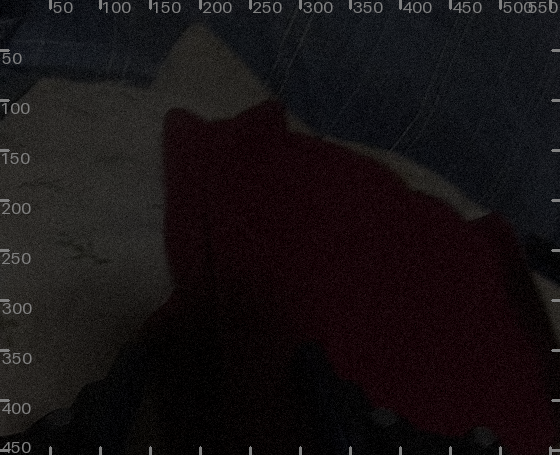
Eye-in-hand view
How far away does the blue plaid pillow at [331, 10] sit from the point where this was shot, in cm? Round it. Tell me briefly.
Around 27 cm.
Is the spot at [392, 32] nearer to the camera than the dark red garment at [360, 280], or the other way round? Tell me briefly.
Closer: the dark red garment at [360, 280]
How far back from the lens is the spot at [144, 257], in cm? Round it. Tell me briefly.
Maybe 15 cm.
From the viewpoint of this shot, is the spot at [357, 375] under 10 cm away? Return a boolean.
False
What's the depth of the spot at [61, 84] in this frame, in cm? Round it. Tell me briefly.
22 cm.
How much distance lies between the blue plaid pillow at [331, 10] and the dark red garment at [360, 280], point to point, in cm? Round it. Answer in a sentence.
They're about 24 cm apart.
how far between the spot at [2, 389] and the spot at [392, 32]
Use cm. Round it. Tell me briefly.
Approximately 38 cm.
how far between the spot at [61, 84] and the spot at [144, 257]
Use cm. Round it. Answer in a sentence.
My estimate is 17 cm.
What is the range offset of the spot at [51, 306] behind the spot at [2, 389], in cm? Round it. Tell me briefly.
By about 3 cm.
